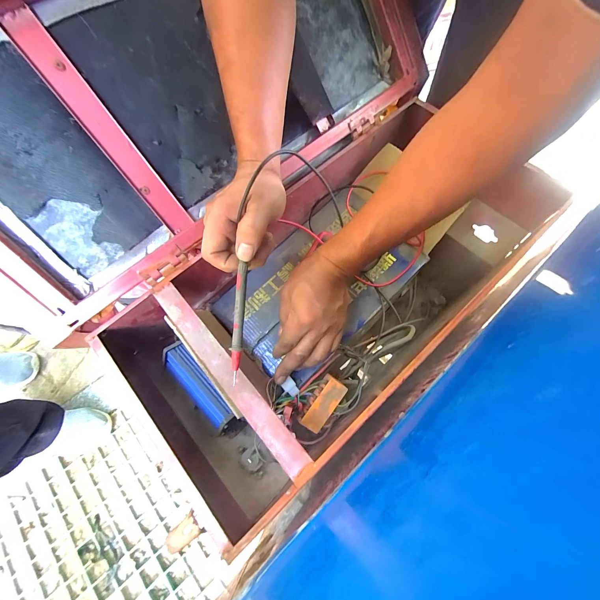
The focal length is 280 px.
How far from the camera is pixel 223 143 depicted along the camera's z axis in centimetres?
34.9

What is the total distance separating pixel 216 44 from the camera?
29.3cm

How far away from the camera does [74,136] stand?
28.9 centimetres

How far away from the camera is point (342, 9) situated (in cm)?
38.9

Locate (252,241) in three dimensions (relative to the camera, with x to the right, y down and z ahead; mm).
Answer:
(-46, -58, 276)

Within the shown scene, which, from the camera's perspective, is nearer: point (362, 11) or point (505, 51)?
point (505, 51)

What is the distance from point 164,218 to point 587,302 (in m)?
0.59

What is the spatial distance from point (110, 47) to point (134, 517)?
0.92 m

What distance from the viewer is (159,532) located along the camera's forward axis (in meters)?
0.69

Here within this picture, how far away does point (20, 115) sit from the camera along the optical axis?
26.9cm

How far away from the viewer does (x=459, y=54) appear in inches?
15.50

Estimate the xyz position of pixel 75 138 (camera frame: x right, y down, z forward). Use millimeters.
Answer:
(-232, -167, 290)

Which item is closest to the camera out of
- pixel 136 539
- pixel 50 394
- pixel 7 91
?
pixel 7 91

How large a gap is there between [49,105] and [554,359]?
701 mm

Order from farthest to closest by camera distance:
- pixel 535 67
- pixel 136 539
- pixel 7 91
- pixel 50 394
pixel 50 394
pixel 136 539
pixel 7 91
pixel 535 67

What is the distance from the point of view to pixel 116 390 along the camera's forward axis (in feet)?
2.59

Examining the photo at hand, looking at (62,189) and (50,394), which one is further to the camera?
(50,394)

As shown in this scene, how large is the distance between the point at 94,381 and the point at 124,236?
0.69 m

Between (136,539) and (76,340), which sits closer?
(76,340)

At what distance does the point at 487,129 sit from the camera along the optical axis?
215mm

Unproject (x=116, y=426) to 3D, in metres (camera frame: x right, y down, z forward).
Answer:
(-0.495, 0.343, 0.759)

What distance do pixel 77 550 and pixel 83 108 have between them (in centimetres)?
91.3

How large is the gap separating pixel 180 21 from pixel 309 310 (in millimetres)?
348
